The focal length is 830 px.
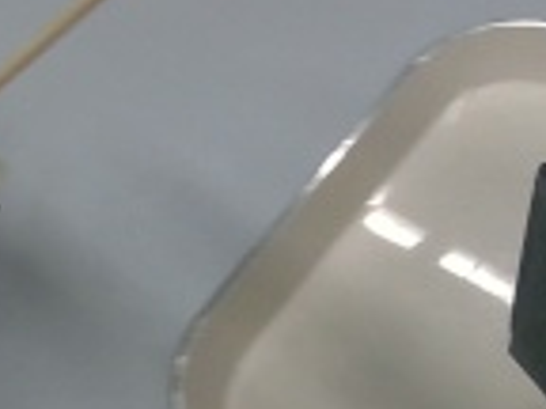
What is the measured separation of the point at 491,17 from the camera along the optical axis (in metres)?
0.266

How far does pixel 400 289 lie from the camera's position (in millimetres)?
222

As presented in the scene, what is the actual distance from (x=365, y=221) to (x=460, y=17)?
0.265ft

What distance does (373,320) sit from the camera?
0.719 ft

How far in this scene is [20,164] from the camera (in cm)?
29.2

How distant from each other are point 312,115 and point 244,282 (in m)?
0.072

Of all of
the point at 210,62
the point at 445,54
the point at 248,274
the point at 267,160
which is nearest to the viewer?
the point at 248,274

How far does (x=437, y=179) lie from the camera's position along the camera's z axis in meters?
0.237

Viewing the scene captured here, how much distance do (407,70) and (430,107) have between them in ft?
0.045

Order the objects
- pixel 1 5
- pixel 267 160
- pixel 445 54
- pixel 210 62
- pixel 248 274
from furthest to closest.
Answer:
pixel 1 5, pixel 210 62, pixel 267 160, pixel 445 54, pixel 248 274

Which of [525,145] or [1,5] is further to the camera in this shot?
[1,5]

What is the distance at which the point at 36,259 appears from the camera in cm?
26.5

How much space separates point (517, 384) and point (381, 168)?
6.9 cm

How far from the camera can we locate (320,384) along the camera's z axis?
213mm

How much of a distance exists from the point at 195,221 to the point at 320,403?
0.073 m

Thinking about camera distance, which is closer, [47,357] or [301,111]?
[47,357]

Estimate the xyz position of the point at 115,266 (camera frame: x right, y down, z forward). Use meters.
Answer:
(-0.050, 0.019, 0.254)

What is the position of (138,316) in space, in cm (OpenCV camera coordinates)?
(-4.0, 3.3, 24.2)

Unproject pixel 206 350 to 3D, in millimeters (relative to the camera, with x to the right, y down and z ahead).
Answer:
(-18, 37, 212)

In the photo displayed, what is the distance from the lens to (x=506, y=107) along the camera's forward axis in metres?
0.242

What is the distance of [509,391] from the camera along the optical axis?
200 mm

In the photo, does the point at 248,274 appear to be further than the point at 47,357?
No

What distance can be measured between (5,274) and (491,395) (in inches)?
6.08
